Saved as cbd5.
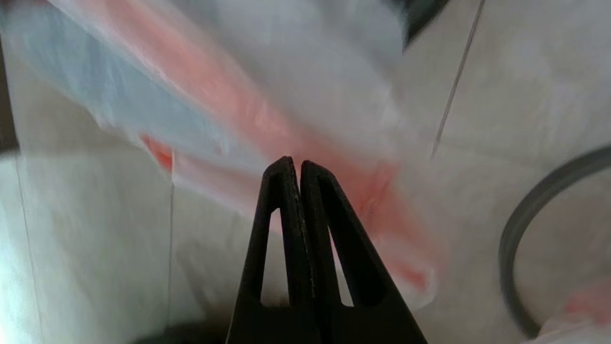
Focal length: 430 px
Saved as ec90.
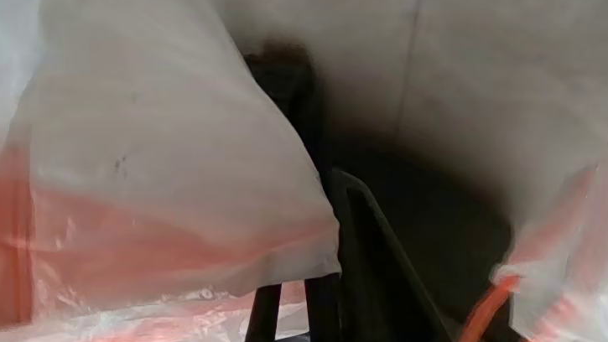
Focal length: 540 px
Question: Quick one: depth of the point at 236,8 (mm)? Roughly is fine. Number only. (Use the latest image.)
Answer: 453

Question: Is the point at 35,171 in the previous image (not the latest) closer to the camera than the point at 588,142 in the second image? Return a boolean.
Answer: false

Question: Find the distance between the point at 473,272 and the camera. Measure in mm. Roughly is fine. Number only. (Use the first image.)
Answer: 471

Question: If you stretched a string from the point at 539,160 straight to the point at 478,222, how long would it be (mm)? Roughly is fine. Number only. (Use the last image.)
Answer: 82

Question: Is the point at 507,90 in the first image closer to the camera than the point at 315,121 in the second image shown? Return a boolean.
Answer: true

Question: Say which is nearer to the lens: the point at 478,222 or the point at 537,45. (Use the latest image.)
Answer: point at 537,45

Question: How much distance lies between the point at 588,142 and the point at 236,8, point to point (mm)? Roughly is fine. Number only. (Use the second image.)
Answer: 318

